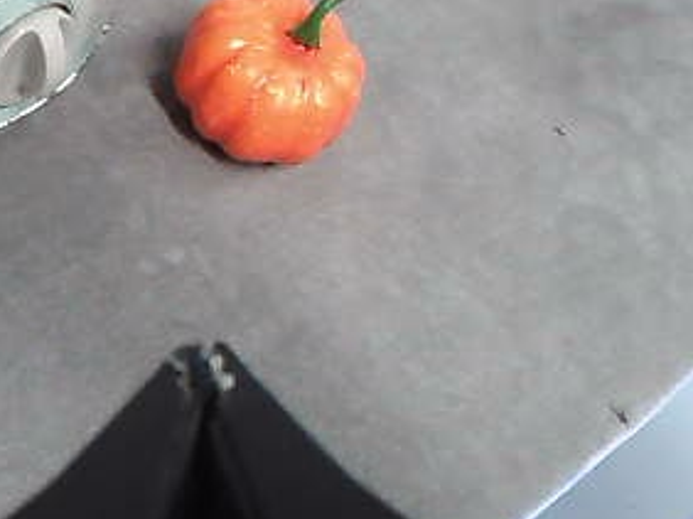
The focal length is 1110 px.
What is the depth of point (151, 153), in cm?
47.8
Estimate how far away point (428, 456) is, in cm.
43.3
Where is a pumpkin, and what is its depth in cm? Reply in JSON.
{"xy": [269, 75], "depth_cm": 47.0}
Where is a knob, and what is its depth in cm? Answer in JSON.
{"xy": [23, 67], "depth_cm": 38.2}
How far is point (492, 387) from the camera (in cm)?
46.2
